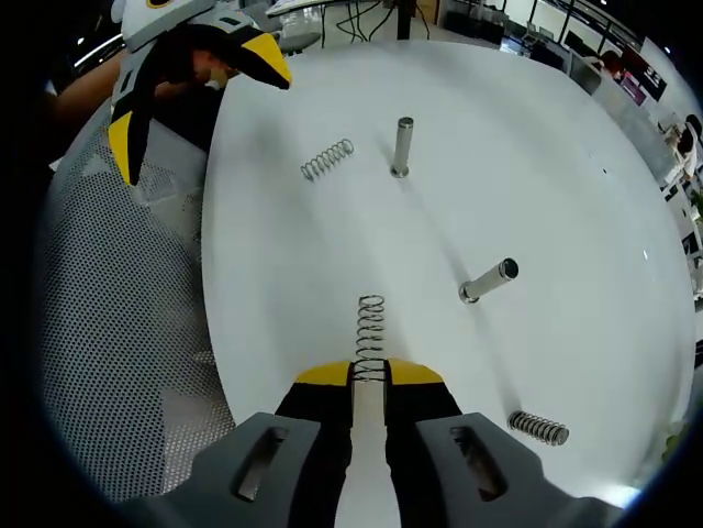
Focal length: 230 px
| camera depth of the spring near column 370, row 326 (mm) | 152 |
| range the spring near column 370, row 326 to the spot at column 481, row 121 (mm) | 280 |
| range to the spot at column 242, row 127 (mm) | 248 |
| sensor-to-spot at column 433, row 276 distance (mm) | 163 |
